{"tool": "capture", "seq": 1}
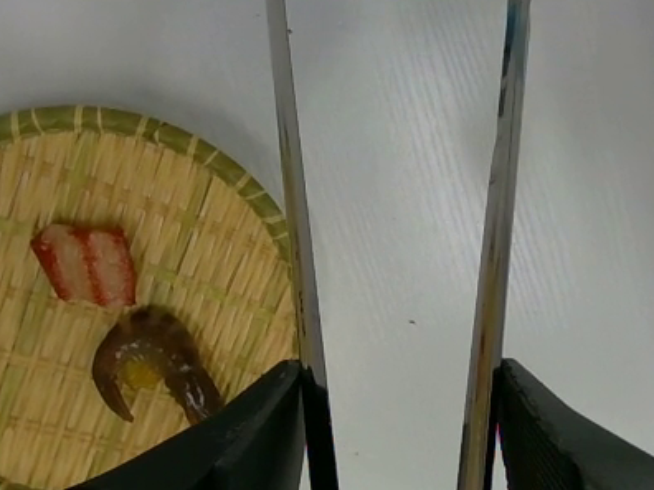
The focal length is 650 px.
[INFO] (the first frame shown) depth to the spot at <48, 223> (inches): 11
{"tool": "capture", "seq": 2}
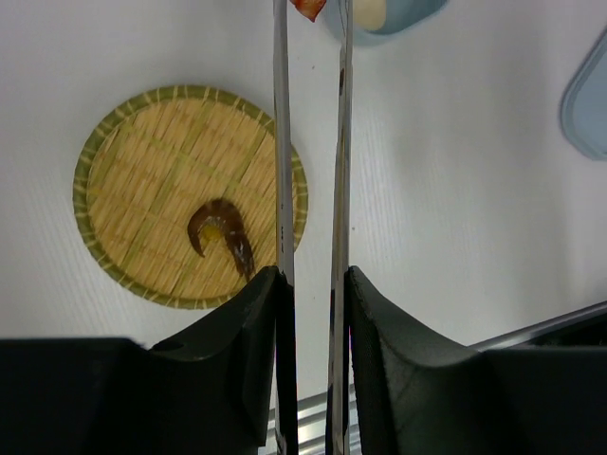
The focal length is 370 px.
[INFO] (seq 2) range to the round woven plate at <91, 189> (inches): 11
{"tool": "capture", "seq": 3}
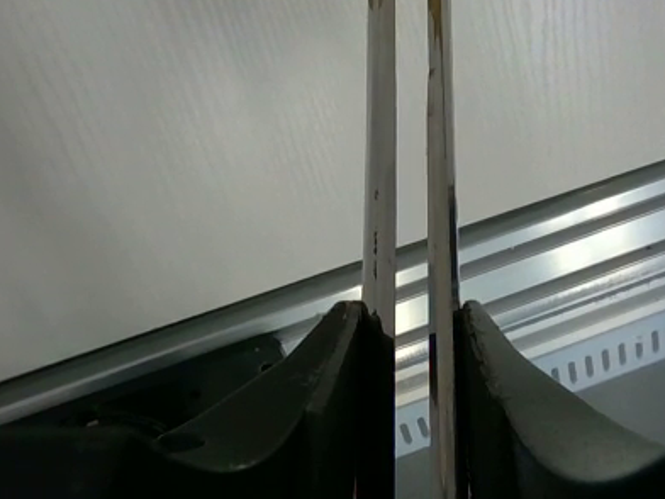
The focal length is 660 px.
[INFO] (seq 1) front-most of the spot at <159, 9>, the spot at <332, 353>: spot at <159, 9>
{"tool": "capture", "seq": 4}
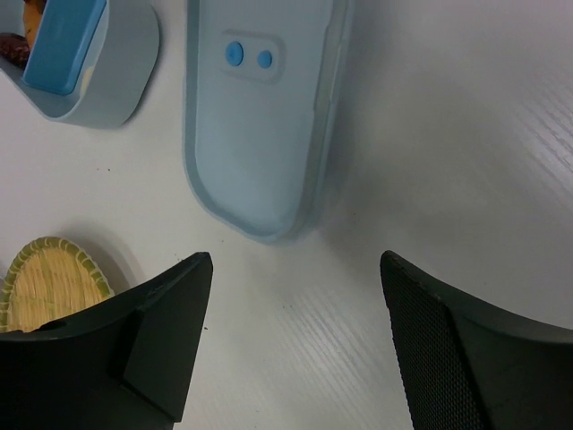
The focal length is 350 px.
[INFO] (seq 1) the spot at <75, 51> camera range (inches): 11
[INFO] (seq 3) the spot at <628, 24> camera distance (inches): 12
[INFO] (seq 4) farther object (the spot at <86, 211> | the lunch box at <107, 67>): spot at <86, 211>
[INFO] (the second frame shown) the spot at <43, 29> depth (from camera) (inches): 10
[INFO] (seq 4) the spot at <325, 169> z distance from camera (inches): 7
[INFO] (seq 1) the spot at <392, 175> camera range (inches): 12
